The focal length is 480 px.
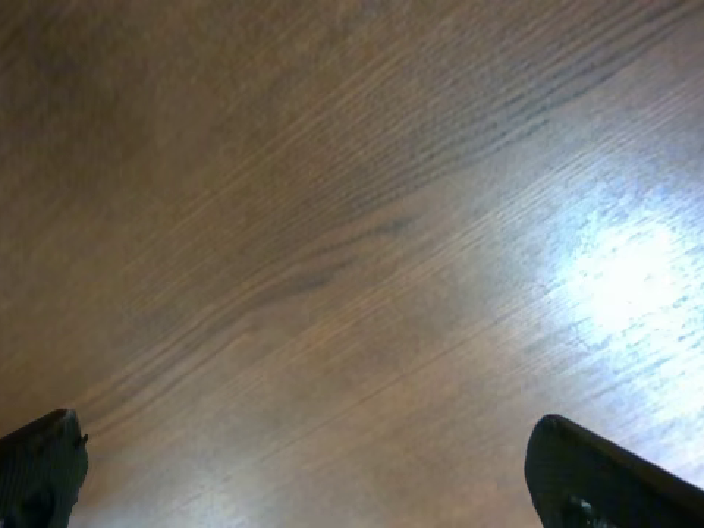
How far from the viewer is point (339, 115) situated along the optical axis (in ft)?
0.720

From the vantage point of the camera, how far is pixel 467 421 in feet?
0.941

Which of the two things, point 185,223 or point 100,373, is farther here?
point 100,373

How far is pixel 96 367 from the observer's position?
259 millimetres

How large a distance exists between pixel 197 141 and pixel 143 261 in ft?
0.229

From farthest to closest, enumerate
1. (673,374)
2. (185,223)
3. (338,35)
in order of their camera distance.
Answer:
(673,374) > (185,223) > (338,35)

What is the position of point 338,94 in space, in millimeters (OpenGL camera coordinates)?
(-7, 77, -216)

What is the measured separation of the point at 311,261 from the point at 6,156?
6.24 inches

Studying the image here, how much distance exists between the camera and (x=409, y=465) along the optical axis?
11.68 inches

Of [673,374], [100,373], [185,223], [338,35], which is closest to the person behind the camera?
[338,35]

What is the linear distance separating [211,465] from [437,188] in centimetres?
21.3

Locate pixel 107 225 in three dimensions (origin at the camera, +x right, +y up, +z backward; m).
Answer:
(-0.124, 0.020, -0.230)

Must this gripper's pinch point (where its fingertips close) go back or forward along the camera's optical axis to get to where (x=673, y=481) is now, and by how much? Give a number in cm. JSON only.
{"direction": "back", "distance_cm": 2.4}

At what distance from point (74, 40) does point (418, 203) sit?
0.574 feet

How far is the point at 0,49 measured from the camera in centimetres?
19.8

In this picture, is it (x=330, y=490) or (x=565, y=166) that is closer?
(x=565, y=166)

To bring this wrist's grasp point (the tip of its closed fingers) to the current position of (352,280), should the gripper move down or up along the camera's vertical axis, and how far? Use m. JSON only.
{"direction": "up", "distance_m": 0.026}

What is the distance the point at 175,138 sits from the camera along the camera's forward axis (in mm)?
218

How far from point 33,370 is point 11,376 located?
0.048 feet

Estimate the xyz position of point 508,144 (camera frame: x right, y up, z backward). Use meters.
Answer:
(0.072, 0.056, -0.230)

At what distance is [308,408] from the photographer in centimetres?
27.7

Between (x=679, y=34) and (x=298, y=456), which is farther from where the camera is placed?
(x=298, y=456)

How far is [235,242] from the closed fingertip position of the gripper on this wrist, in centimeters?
15.9

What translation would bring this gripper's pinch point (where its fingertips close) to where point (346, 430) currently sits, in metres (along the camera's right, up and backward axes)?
(0.006, -0.064, -0.190)

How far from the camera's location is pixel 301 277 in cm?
24.7

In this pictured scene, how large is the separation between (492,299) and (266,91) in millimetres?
155

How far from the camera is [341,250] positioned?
0.243m
